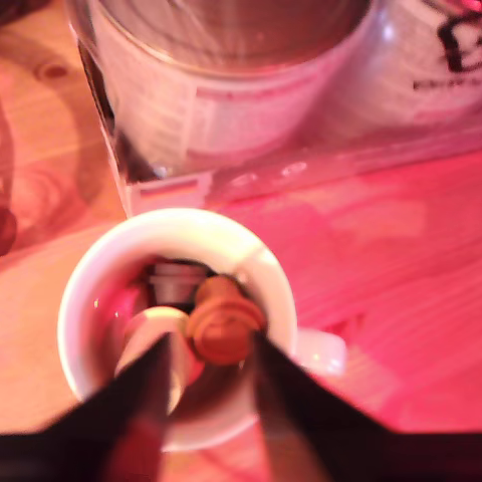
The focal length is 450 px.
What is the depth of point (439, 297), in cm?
25.0
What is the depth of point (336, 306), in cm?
24.4
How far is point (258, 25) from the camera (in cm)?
14.3
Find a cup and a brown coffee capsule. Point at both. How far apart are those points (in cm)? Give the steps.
Cup: at (176, 233), depth ≈ 17.3 cm
Brown coffee capsule: at (221, 323), depth ≈ 17.2 cm
Offset across the image ≈ 3.9 cm
Depth offset = 17.3 - 17.2 = 0.1 cm
Distance = √(offset across the image² + depth offset²) = √(3.9² + 0.1²) = 3.9 cm
